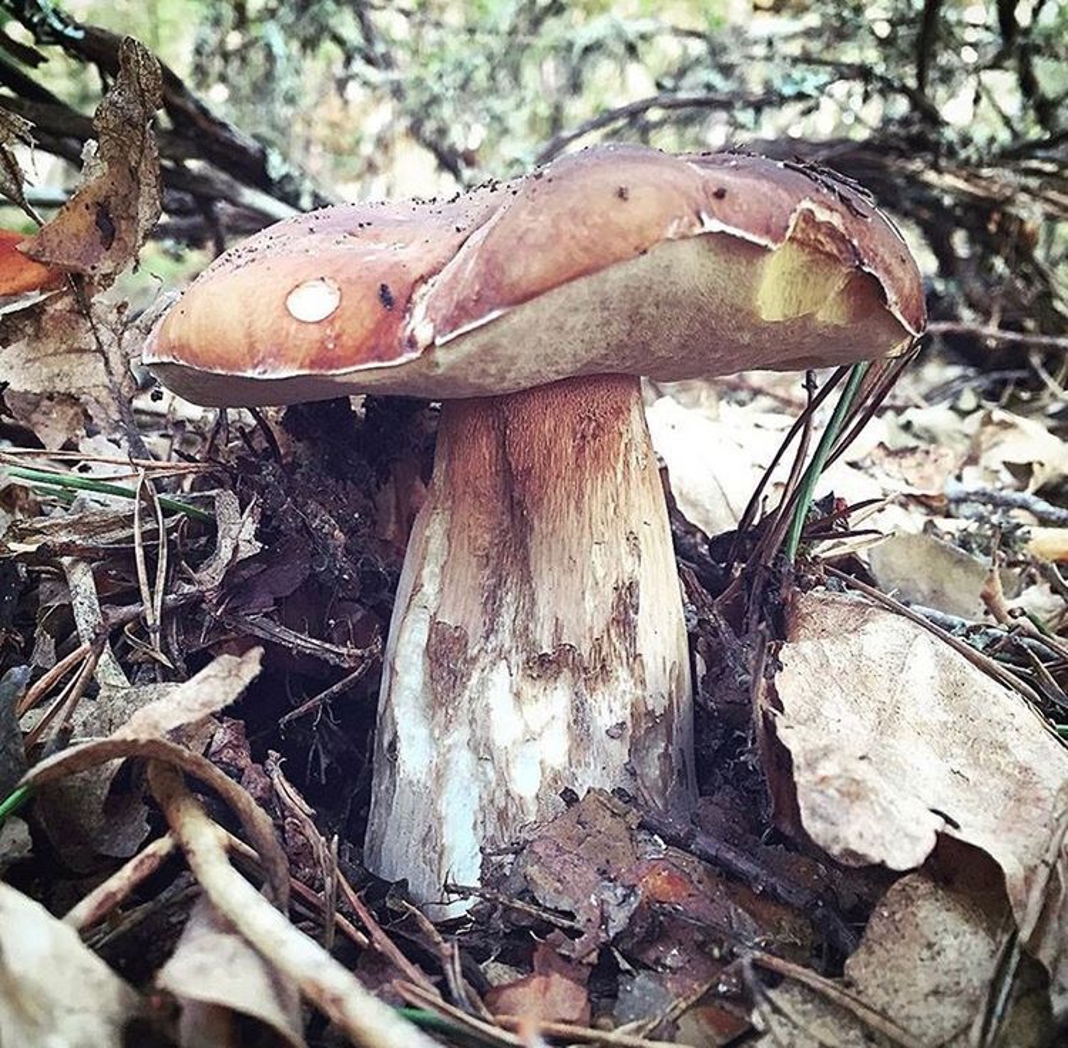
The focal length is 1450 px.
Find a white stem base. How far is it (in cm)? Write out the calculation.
Position in the image: (531, 632)
Edges: (459, 910), (591, 380)
Apparent size = sqrt((591 - 459)^2 + (910 - 380)^2) = 546 px
Actual size ≈ 10.0 cm
Depth = focal length * actual size / apparent size = 1450 * 10.0 / 546 = 26.6 cm
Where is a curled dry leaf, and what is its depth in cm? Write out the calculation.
Position in the image: (113, 180)
Edges: (84, 274), (150, 54)
Apparent size = sqrt((150 - 84)^2 + (274 - 54)^2) = 230 px
Actual size ≈ 4.2 cm
Depth = focal length * actual size / apparent size = 1450 * 4.2 / 230 = 26.5 cm
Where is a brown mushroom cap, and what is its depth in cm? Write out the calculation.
Position in the image: (548, 282)
Edges: (150, 339), (907, 254)
Apparent size = sqrt((907 - 150)^2 + (339 - 254)^2) = 762 px
Actual size ≈ 11.7 cm
Depth = focal length * actual size / apparent size = 1450 * 11.7 / 762 = 22.3 cm
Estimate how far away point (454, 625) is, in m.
0.268
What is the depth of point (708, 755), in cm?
27.8
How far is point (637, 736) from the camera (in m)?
0.263
